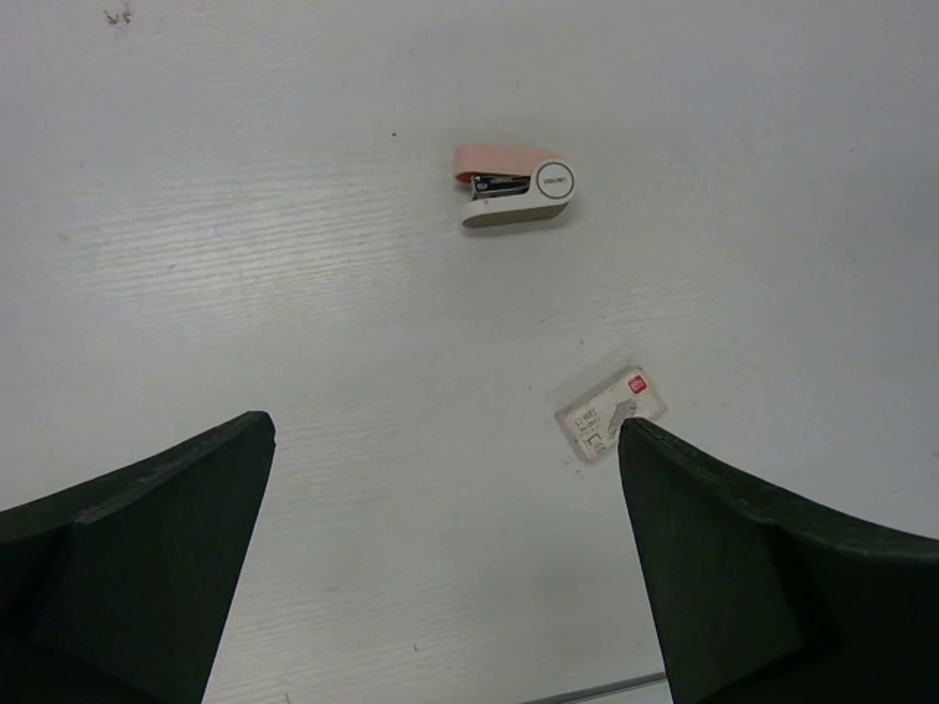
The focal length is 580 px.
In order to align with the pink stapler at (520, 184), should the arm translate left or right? Right.
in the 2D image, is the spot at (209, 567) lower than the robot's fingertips Yes.
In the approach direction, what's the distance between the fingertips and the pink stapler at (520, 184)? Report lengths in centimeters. 19.1 centimeters.
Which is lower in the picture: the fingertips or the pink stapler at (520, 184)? The fingertips.
